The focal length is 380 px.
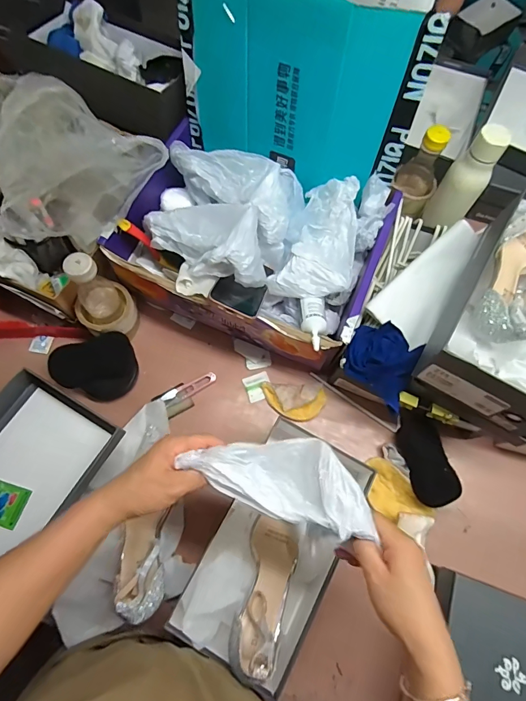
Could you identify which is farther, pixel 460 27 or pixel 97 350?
pixel 460 27

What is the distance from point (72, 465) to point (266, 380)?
0.331 metres

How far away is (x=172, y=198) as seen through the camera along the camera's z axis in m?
0.678

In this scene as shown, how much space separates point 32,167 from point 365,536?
598 millimetres

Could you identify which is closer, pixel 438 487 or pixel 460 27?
pixel 438 487

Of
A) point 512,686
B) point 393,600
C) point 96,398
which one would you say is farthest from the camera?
point 96,398

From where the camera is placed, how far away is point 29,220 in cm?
57.2

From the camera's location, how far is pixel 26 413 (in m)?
0.548

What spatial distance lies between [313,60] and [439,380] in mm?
454

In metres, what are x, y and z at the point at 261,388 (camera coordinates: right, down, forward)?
(-0.003, 0.065, 0.654)

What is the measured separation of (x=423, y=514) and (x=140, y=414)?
0.466 meters

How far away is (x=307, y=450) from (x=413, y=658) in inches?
7.55

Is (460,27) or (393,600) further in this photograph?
(460,27)

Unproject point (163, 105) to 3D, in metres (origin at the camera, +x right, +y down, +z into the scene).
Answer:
(-0.166, -0.407, 0.637)

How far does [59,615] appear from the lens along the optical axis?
506 millimetres

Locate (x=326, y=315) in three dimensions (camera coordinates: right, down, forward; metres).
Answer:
(0.099, -0.055, 0.601)

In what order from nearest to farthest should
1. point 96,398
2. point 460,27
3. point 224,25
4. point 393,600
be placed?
point 393,600, point 224,25, point 96,398, point 460,27

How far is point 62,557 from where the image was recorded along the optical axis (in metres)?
0.341

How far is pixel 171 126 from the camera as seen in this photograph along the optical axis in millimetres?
671

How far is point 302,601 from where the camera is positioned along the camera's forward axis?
0.546m

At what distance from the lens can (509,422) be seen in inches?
18.72

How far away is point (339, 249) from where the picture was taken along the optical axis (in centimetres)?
60.6

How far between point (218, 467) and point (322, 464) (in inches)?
4.10
